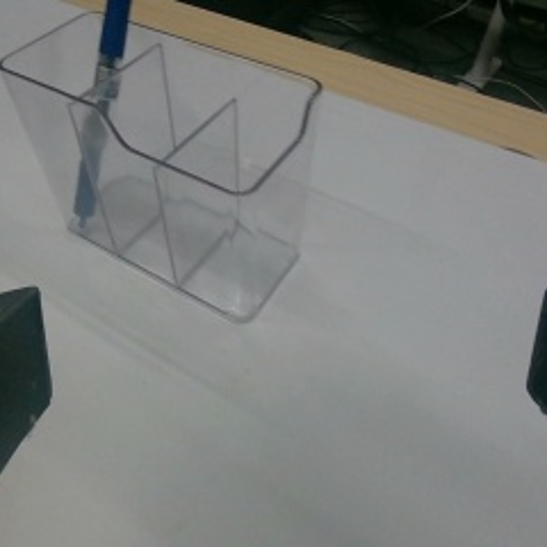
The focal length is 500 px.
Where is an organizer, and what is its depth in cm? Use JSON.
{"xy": [176, 158], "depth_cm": 20.3}
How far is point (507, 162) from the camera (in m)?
0.318
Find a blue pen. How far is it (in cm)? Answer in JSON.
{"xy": [85, 176], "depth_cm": 22.8}
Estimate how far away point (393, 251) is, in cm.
27.4
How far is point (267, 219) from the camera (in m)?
0.202
